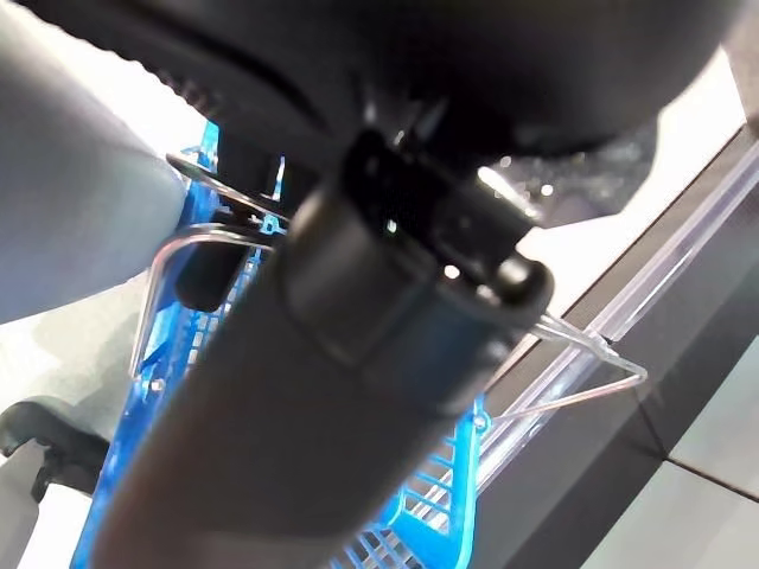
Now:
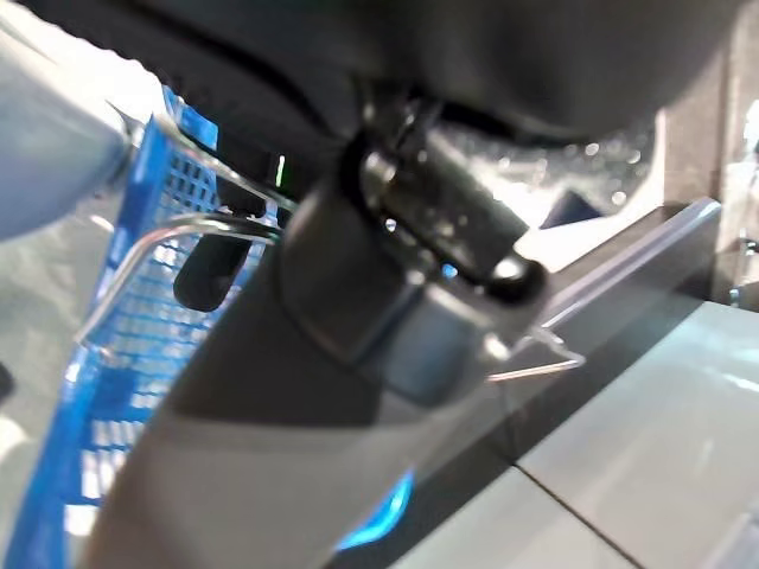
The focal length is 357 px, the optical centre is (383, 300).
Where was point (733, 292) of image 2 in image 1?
out of view
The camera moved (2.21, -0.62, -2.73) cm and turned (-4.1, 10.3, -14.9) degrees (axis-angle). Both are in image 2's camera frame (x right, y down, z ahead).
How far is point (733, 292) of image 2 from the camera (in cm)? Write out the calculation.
Same point in image 1: out of view, so can't triangulate
Depth ~ 108.4 cm
